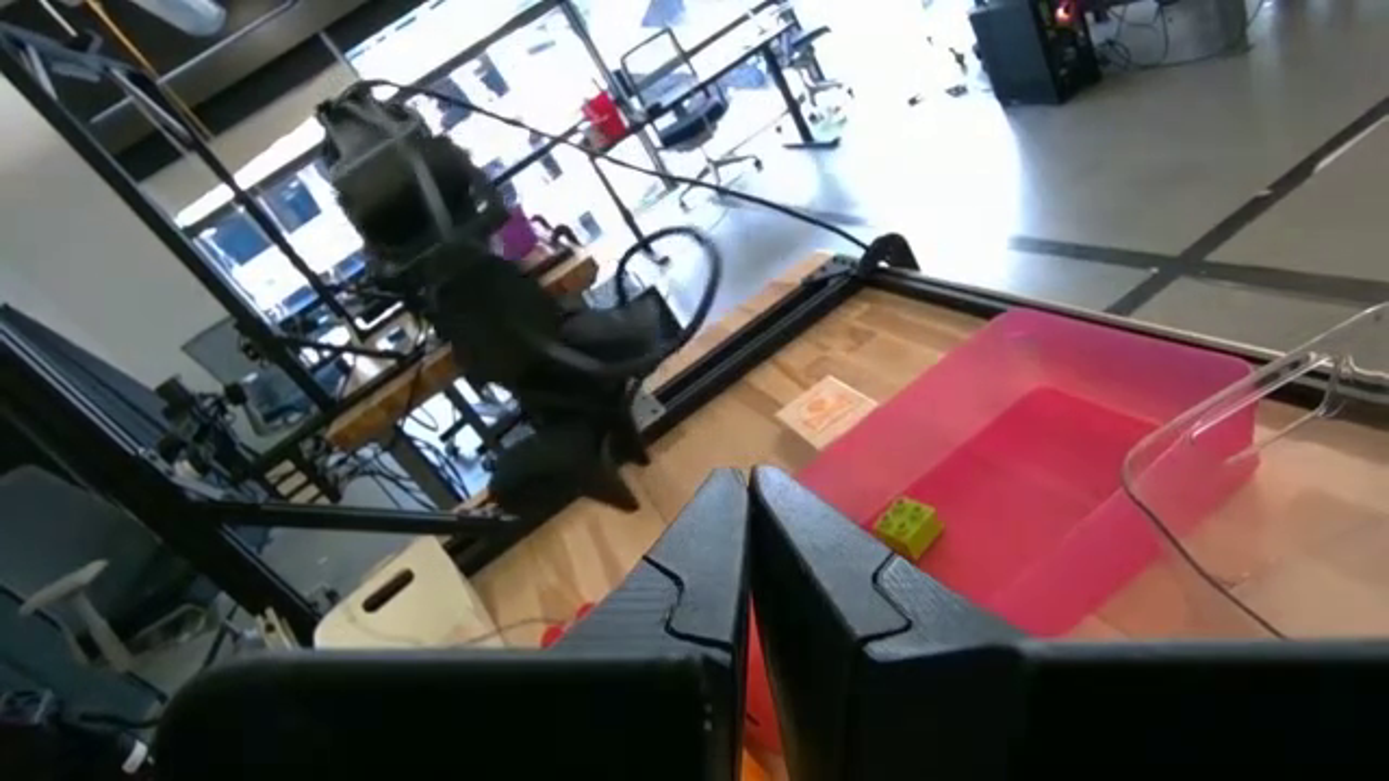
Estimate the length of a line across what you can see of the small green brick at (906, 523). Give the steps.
True span ≈ 3.5 cm
Endpoints: (890, 507), (928, 545)
Span in the image = √((928 − 890)² + (545 − 507)²) = 54 px
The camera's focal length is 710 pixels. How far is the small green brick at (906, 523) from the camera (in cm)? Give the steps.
Distance from the camera = focal length × true span ÷ span in the image = 710 × 3.5 ÷ 54 = 46.0 cm
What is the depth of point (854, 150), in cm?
460.0
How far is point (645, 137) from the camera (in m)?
4.321
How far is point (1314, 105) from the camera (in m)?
2.342
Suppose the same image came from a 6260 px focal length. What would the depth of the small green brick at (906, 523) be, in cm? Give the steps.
Distance from the camera = focal length × true span ÷ span in the image = 6260 × 3.5 ÷ 54 = 405.7 cm
